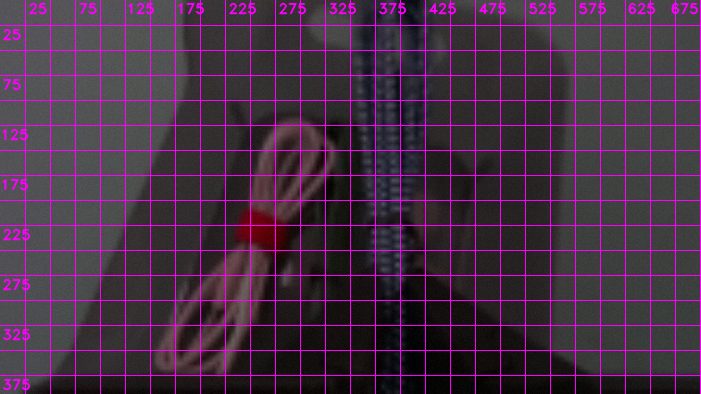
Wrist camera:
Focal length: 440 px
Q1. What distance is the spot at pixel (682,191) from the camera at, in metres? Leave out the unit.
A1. 0.234

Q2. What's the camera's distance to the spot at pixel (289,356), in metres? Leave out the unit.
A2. 0.062

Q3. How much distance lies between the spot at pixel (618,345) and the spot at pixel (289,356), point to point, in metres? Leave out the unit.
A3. 0.204

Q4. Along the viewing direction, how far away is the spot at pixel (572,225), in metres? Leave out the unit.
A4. 0.225

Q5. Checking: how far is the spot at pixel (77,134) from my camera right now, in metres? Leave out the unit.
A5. 0.235

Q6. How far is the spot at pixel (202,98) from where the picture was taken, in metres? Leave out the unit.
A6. 0.207

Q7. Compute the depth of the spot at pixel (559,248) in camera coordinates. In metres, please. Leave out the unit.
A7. 0.220

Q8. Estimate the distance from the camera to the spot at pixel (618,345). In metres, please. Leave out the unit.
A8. 0.205

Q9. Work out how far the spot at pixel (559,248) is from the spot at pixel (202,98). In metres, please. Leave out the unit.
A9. 0.189

